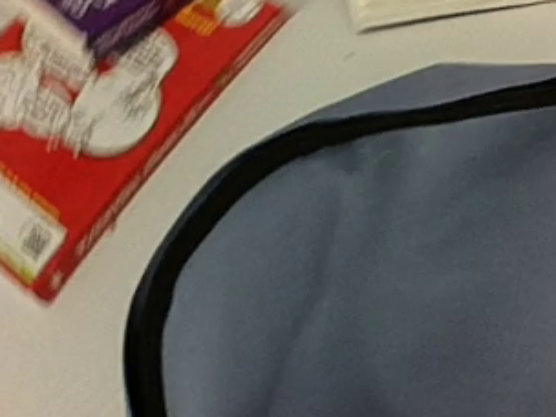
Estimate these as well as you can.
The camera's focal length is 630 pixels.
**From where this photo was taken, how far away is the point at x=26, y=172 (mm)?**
Roughly 284 millimeters.

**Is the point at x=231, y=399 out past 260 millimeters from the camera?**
No

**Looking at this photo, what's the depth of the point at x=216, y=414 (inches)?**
Estimated at 7.9 inches.

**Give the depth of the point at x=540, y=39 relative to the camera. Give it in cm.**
30.9 centimeters, roughly.

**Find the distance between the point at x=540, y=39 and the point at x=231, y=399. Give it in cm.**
~24.3 centimeters

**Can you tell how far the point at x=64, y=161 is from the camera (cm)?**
Roughly 28.5 centimeters.

